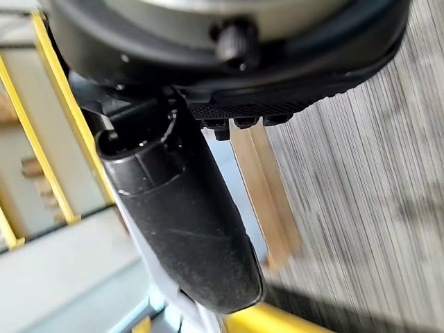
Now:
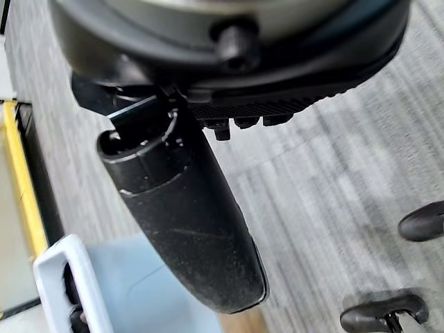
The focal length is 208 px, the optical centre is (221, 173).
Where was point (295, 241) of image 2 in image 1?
[333, 151]
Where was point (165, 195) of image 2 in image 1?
on the gripper
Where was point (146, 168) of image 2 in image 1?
on the gripper
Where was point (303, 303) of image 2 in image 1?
[333, 207]
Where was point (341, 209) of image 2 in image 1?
[392, 114]
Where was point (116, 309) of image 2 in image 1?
hidden
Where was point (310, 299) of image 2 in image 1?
[340, 204]
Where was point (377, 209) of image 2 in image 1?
[435, 111]
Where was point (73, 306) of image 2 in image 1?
hidden
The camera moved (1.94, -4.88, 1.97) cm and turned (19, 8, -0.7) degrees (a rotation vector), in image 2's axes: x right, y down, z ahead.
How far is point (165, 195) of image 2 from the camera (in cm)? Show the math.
In image 1: it moves with the camera, so can't triangulate
Estimated depth ≈ 6.1 cm
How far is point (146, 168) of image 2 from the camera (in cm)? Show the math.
In image 1: it moves with the camera, so can't triangulate
Estimated depth ≈ 5.7 cm
